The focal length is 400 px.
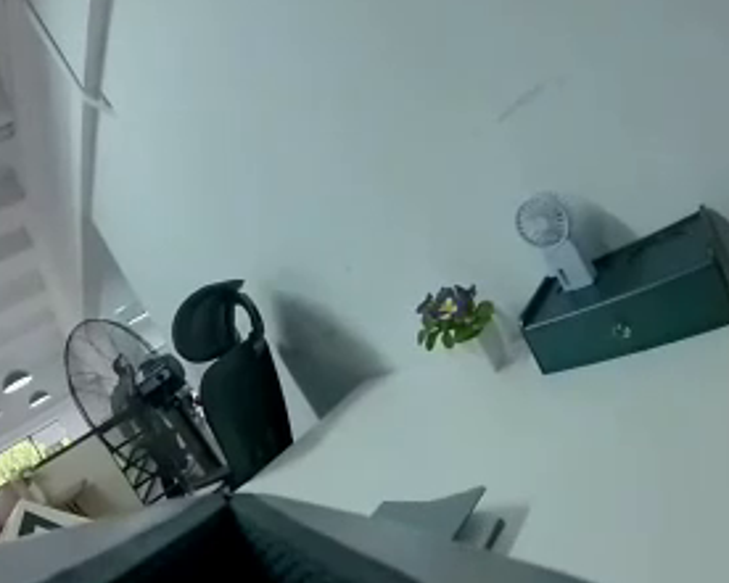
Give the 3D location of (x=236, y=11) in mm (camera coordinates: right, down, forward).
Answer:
(-226, -575, 683)

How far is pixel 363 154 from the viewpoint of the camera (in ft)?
2.291

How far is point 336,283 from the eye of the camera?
35.34 inches

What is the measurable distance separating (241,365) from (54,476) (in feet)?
8.194

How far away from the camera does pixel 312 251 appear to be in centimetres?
89.6

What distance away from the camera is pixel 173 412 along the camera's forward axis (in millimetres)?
1409

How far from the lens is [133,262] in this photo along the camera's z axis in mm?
1758

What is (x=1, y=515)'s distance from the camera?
1.721m

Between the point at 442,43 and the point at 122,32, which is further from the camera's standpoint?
the point at 122,32

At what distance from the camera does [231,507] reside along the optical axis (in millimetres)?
92

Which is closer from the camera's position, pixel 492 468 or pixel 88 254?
pixel 492 468

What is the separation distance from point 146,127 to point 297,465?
110.4 cm

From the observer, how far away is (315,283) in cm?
94.3

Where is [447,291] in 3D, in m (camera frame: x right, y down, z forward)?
(0.124, 0.000, 0.615)

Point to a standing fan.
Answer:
(109, 373)

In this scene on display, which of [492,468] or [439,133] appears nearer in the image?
[492,468]

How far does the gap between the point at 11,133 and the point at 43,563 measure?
340.6 cm

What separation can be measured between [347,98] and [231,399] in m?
0.605
